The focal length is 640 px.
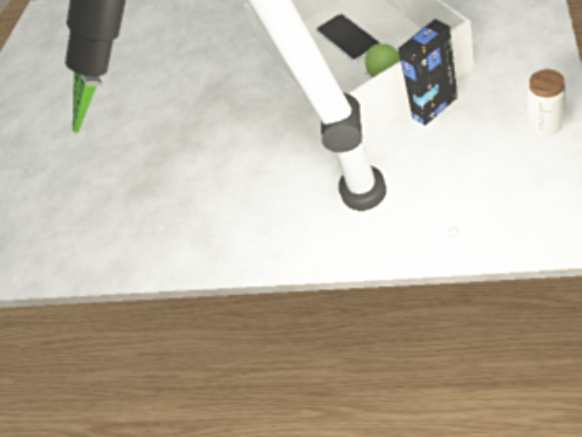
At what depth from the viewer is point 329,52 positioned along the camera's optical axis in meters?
1.389

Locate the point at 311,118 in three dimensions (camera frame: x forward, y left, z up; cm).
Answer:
(129.5, -4.4, 20.6)

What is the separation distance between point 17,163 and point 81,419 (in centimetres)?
83.5

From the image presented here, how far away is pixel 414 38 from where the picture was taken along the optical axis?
1.076 meters

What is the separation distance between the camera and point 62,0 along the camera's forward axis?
1809 mm

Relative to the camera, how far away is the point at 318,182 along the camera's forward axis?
3.924 feet

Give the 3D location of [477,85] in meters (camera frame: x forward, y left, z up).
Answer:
(1.219, -0.371, 0.266)

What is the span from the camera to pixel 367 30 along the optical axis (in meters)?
1.396

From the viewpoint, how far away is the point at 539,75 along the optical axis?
103.6 cm

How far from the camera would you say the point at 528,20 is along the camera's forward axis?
1.279 m

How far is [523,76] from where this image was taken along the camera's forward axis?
119.7 cm

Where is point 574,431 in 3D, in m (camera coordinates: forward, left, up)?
(1.514, -0.692, -0.518)

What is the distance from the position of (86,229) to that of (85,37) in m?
0.493

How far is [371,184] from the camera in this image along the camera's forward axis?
1.105 m

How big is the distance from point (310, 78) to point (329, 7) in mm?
663
